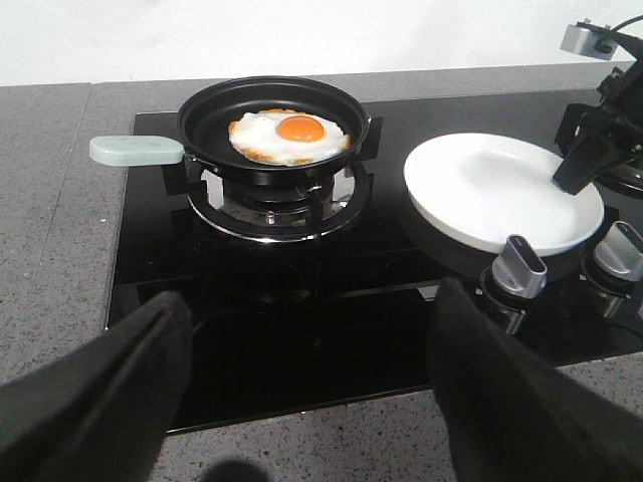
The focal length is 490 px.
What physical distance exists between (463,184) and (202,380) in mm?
321

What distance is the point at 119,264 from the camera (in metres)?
0.41

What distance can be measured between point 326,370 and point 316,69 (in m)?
0.50

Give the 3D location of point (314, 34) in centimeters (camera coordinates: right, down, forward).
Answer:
(-1.0, -25.7, 68.8)

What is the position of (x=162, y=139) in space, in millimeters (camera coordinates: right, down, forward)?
(-117, -60, 362)

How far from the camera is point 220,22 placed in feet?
2.13

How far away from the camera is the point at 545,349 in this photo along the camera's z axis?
1.183ft

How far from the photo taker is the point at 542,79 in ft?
2.45

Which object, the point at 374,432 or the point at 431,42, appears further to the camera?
the point at 431,42

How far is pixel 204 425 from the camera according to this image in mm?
306

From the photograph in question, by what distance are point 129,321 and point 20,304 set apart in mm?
345

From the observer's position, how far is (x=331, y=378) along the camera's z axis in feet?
1.09

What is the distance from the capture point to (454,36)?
29.22 inches

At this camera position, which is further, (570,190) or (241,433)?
(570,190)

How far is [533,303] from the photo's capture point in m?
0.39

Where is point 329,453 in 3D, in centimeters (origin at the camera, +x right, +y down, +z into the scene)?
(0.4, 14.0, 30.0)

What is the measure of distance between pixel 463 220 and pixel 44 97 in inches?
20.73

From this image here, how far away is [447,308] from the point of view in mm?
107

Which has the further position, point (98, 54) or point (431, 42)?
point (431, 42)

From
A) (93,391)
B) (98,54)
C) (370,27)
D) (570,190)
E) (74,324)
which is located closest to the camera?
(93,391)

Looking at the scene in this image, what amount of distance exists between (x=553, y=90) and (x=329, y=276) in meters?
0.51

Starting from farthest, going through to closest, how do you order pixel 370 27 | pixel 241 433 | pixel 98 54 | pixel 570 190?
pixel 370 27 > pixel 98 54 > pixel 570 190 > pixel 241 433

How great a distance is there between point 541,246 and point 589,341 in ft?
0.29
